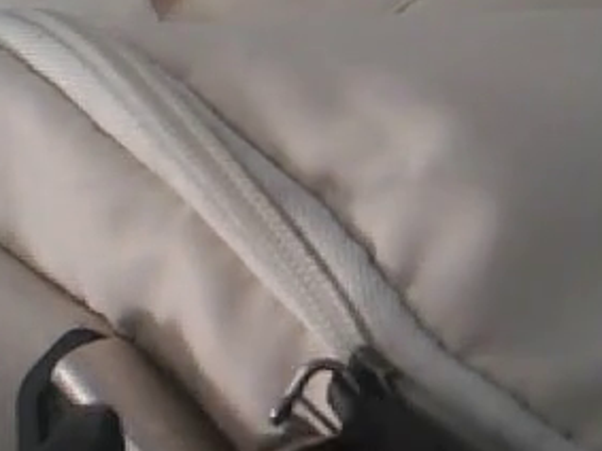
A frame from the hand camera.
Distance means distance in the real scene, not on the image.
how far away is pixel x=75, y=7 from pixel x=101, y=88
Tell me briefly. The real-world distance between pixel x=101, y=88 and pixel x=75, y=7 is approximately 11.7cm.
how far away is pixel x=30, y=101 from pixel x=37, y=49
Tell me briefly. The real-world distance between pixel x=37, y=49 and pixel x=30, y=101 is approximately 1.0cm.
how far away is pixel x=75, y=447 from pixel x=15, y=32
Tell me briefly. The real-world distance between pixel x=15, y=32 and pixel x=75, y=447 is approximately 11.0cm.
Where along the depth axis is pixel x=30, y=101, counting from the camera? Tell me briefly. The range from the camera to pixel x=30, y=101 is 18.0cm.
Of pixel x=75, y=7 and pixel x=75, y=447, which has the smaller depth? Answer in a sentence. Between pixel x=75, y=7 and pixel x=75, y=447, the one that comes first in depth is pixel x=75, y=447.
